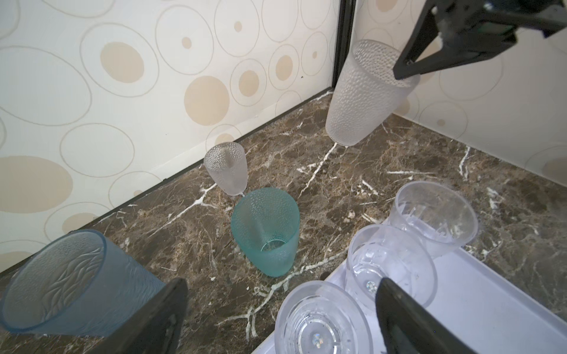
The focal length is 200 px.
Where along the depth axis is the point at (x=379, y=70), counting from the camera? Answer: About 0.238 meters
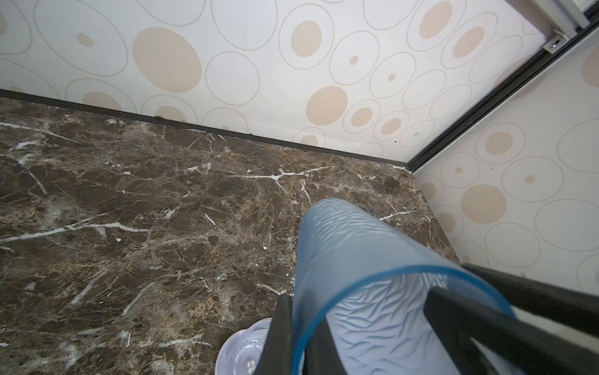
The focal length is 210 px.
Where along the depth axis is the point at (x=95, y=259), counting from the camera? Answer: About 0.268 meters
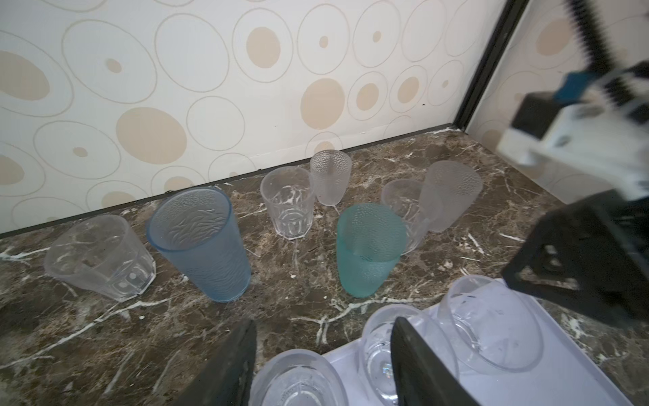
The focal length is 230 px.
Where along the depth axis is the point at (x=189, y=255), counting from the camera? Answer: About 0.221 meters
